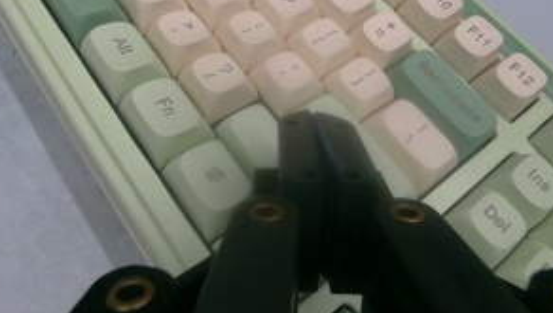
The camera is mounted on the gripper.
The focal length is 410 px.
Say how far point <182, 220> is from the keyboard near <277, 14>. Report lengths in millimeters. Roughly is fine. Say it as you would aloud. seventy-three millimetres
Quick one: depth of the keyboard near <277, 14>, in millimeters? Roughly is fine. Say it as you would aloud. one hundred thirty-three millimetres
Depth to point <315, 289>, please. Report lengths in millimeters. Roughly is fine. Say it as you would aloud. eighty-four millimetres
Looking at this photo, what's the depth of point <86, 2>, in millimeters? Roughly is fine. Say it as you would aloud. one hundred twenty millimetres
